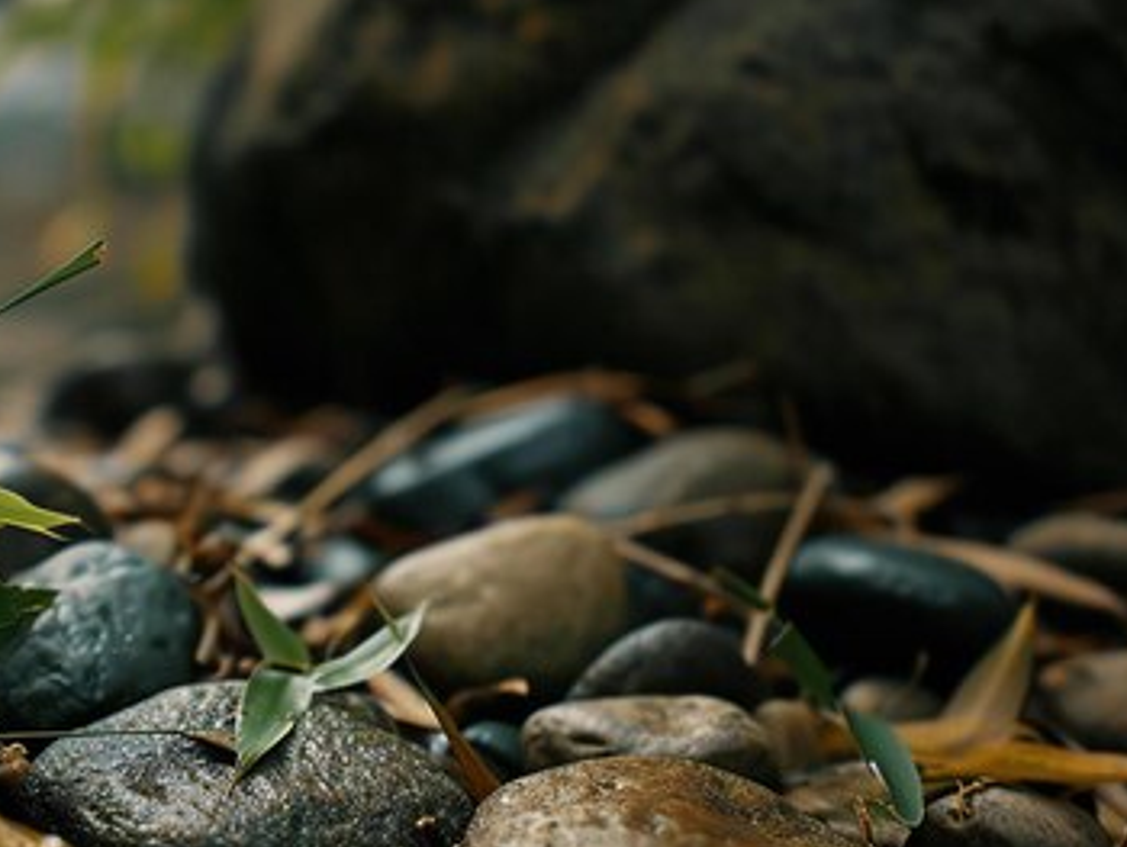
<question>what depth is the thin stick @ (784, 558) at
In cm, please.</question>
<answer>around 58.8 cm</answer>
